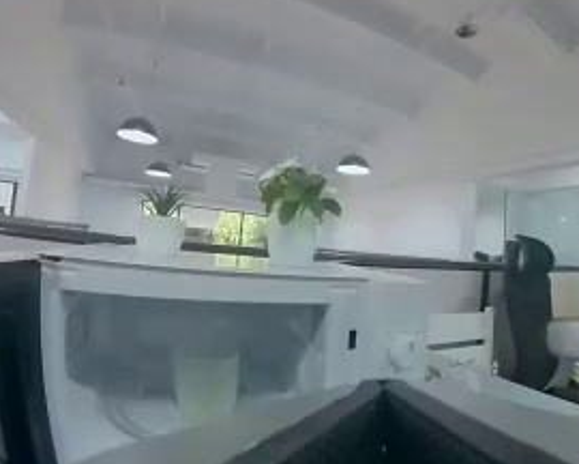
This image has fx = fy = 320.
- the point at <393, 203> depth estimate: 532.2 cm
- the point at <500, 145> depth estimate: 341.8 cm
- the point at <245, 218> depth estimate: 652.8 cm
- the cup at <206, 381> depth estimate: 35.1 cm
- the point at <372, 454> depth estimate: 8.9 cm
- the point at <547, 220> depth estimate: 412.6 cm
